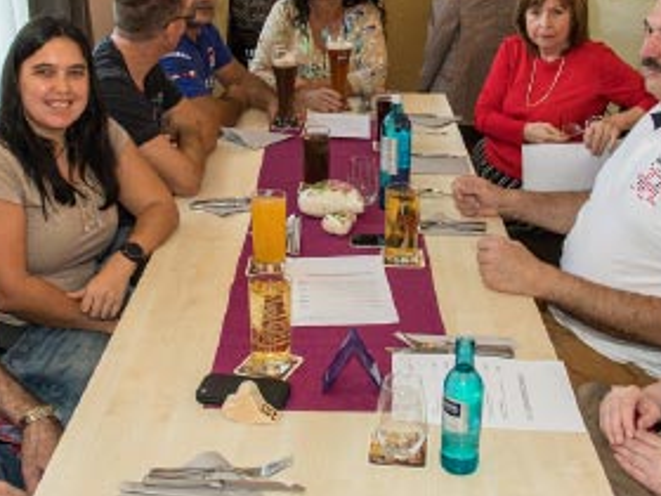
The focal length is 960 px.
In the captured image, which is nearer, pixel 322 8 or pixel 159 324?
pixel 159 324

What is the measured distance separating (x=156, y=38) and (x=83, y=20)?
1.74 meters

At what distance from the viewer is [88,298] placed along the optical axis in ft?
7.29

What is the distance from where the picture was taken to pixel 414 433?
1.42 m

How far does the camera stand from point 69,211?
2.25 metres

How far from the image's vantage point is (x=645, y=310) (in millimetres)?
2006

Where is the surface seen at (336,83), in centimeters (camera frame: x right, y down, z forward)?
(2, -60, 348)

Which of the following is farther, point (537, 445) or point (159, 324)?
point (159, 324)

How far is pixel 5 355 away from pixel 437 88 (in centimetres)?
312

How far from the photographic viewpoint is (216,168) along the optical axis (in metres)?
2.85

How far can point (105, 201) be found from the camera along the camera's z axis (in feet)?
7.73

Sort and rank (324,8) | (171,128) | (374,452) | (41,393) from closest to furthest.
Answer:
1. (374,452)
2. (41,393)
3. (171,128)
4. (324,8)

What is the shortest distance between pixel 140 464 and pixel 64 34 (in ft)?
3.95

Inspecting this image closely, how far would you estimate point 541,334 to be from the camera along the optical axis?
70.7 inches

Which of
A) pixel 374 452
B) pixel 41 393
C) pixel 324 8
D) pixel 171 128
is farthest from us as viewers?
pixel 324 8

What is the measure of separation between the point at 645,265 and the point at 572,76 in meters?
1.35

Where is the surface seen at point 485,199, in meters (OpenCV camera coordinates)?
(0.40, -0.13, 2.46)

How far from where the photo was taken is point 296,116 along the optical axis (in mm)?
3364

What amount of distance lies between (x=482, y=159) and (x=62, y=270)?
1.82 metres

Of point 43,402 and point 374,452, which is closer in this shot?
point 374,452

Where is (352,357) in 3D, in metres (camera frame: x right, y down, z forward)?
(0.04, 0.19, 1.63)

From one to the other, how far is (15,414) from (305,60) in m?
2.34

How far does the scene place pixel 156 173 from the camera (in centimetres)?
257
